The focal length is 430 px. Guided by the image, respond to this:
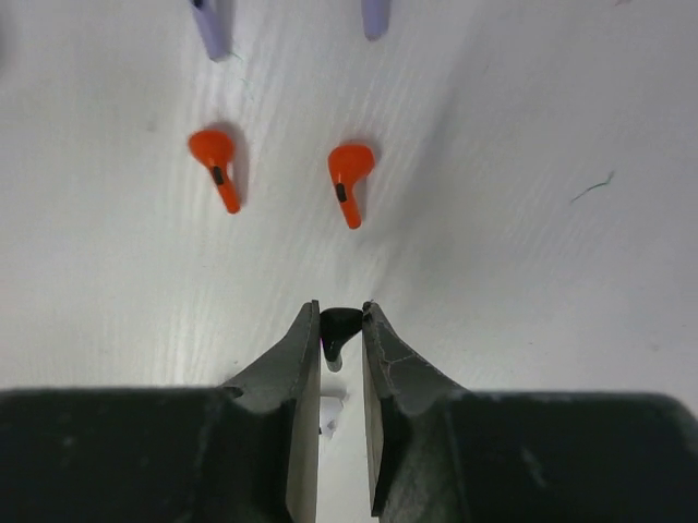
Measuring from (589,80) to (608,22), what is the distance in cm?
1.6

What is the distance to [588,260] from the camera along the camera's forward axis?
6.53 inches

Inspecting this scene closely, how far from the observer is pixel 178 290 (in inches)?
7.51

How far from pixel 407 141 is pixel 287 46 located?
5.1cm

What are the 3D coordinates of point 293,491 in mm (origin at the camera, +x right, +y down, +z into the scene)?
(-9, 37, 68)

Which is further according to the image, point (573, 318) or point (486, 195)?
point (573, 318)

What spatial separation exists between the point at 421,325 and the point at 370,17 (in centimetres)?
12.1

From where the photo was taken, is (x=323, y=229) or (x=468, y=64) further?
(x=323, y=229)

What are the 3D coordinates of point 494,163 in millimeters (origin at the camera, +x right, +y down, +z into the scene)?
(52, -35, 151)

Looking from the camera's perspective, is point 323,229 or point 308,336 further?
point 323,229

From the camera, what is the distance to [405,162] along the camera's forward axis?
6.05 inches

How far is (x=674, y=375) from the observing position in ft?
0.621

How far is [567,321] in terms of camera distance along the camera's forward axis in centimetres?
18.1

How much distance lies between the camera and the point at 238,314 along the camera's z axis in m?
0.195

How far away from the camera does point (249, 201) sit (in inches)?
6.55

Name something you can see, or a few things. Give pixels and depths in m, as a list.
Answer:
- black earbud (340, 323): 0.140 m

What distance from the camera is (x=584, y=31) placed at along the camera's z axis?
0.422ft

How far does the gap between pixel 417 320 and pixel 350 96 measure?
0.319 feet
